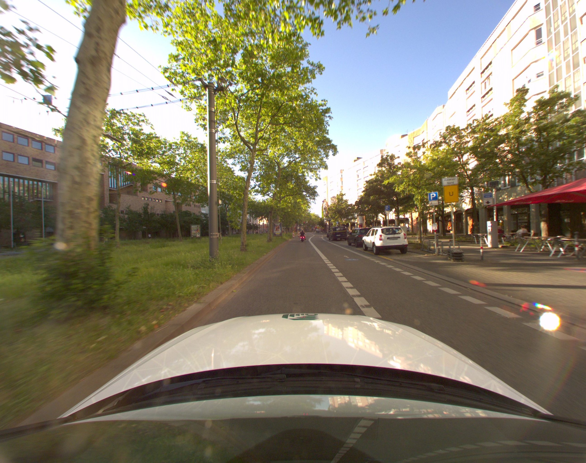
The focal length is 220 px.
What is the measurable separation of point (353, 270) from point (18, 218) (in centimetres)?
4538

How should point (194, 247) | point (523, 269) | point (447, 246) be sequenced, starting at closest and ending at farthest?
point (523, 269) → point (447, 246) → point (194, 247)

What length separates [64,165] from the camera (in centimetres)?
331

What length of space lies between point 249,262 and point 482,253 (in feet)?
36.8

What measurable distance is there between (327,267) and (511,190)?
75.1 ft

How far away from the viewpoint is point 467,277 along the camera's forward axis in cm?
644

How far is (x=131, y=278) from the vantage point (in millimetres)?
3612

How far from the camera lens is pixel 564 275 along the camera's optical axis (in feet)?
20.2

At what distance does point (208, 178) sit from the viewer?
8.67 meters

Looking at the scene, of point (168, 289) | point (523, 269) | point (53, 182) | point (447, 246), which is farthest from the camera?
point (53, 182)

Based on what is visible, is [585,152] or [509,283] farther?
[585,152]

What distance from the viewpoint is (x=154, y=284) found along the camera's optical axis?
16.9ft

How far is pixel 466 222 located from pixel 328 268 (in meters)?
29.3

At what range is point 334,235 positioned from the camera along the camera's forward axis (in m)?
29.4

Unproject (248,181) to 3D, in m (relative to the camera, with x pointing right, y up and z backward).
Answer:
(-2.95, 2.91, -13.32)

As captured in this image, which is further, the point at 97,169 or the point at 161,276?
the point at 161,276

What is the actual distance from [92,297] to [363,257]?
34.6 feet

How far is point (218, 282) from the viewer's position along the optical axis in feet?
18.8

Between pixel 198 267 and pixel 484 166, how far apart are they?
19.8 metres

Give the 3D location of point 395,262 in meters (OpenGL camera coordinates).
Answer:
(4.35, -1.41, -9.73)

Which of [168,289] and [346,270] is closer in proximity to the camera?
[168,289]

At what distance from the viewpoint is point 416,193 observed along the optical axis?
1592 cm

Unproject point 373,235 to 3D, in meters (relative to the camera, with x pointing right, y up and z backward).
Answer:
(4.61, -0.29, -13.17)
